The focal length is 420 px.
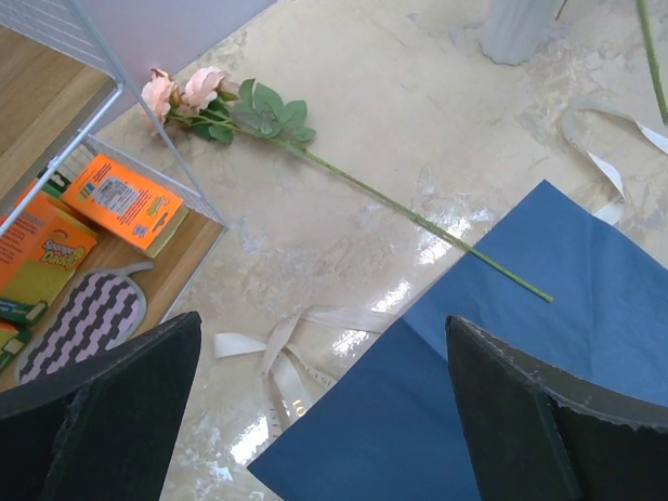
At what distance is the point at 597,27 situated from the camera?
62.0cm

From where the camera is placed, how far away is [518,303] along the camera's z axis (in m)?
0.48

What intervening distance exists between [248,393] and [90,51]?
344 millimetres

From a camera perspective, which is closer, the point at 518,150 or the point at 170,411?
the point at 170,411

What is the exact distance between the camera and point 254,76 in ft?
2.01

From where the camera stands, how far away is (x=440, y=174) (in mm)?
543

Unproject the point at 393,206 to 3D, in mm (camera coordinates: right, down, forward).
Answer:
(75, -55, 528)

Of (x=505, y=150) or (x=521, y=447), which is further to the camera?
(x=505, y=150)

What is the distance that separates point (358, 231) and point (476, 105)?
251mm

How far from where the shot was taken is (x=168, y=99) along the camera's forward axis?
21.10 inches

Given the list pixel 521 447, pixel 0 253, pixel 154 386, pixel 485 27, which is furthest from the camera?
pixel 485 27

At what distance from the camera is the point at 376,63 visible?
61.2 centimetres

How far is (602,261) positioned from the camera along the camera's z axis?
48.8 centimetres

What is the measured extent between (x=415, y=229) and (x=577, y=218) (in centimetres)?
20.2

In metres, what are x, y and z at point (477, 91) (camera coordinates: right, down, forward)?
(0.203, -0.224, 0.587)

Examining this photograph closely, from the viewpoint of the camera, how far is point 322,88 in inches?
23.61

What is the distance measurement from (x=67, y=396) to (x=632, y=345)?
21.33 inches

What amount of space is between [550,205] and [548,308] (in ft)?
0.44

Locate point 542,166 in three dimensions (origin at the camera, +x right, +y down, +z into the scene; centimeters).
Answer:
(27.3, -11.0, 54.1)

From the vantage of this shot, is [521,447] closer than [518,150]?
Yes

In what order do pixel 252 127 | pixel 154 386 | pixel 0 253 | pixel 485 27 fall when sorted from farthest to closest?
pixel 485 27, pixel 252 127, pixel 0 253, pixel 154 386

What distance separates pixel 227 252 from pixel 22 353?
0.24m

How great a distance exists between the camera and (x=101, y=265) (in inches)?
19.76
